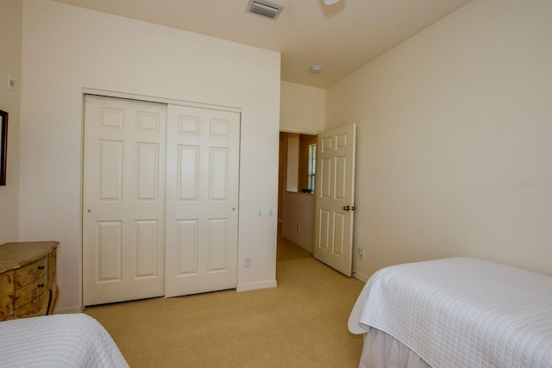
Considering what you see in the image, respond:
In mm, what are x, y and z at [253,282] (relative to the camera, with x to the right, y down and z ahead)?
(-264, 1137, 2836)

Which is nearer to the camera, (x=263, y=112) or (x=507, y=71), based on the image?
(x=507, y=71)

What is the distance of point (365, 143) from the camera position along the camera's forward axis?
10.4 ft

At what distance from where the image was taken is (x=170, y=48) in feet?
8.09

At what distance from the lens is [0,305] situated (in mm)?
1331

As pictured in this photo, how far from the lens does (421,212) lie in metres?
2.42

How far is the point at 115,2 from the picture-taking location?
83.4 inches

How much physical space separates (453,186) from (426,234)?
20.7 inches

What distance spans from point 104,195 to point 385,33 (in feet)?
10.5

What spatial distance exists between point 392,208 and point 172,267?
246cm

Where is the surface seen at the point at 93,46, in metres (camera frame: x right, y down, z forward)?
(-1.66, -1.26, 2.23)

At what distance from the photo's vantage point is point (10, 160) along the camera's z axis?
195cm

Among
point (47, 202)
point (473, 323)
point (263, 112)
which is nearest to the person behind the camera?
point (473, 323)

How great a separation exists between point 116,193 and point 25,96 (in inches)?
41.2

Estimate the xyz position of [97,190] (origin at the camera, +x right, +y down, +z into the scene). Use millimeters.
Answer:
(-1700, 58, 2342)

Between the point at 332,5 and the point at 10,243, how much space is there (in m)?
3.22

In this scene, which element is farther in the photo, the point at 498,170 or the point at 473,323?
the point at 498,170

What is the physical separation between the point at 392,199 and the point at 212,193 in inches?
78.8

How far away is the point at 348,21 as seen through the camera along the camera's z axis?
7.50 feet

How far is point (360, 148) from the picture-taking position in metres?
3.23

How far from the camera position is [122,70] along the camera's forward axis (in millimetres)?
2316

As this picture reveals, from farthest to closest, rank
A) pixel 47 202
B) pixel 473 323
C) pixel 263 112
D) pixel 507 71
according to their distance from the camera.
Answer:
pixel 263 112 > pixel 47 202 > pixel 507 71 > pixel 473 323

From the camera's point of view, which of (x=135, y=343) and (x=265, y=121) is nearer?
(x=135, y=343)
